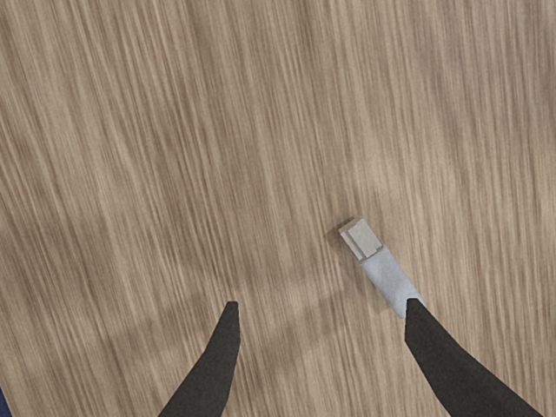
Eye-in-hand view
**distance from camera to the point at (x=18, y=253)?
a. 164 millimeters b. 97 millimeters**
a. 164 millimeters

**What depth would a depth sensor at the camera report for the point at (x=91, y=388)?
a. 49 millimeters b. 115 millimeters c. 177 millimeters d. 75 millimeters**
c. 177 millimeters

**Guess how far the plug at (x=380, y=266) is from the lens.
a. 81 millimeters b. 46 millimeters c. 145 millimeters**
c. 145 millimeters

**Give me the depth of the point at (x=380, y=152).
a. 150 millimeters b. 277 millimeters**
a. 150 millimeters

